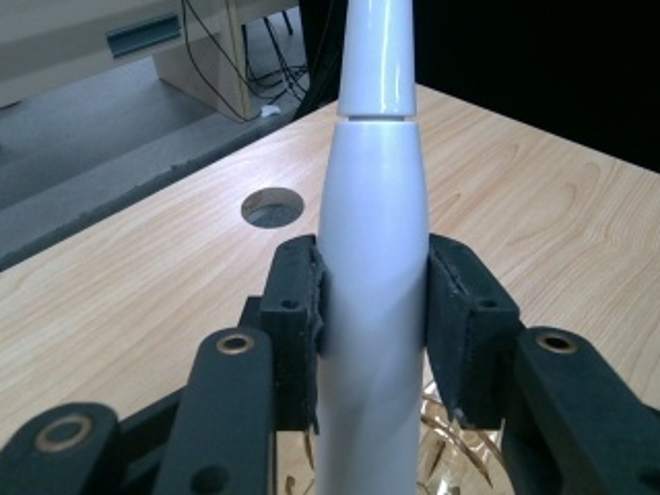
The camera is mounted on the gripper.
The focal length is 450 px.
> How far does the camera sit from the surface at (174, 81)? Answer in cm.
181.8cm
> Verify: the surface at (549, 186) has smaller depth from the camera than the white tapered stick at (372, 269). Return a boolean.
False
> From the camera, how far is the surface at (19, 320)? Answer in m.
0.279m
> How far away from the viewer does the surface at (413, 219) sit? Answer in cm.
9.3cm
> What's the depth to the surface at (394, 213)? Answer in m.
0.091m
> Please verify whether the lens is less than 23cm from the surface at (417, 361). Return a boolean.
True
